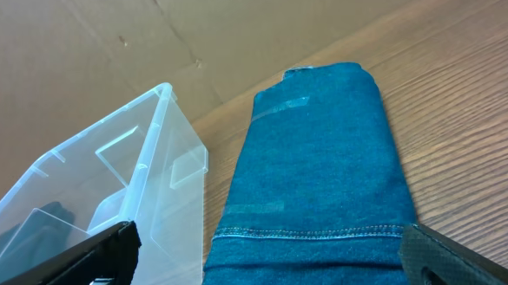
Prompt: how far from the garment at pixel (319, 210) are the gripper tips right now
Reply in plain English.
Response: The gap from the gripper tips to the garment at pixel (319, 210) is around 16.0 centimeters.

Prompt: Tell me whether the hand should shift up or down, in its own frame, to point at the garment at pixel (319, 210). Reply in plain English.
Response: For pointing at the garment at pixel (319, 210), the required vertical shift in the gripper frame is down.

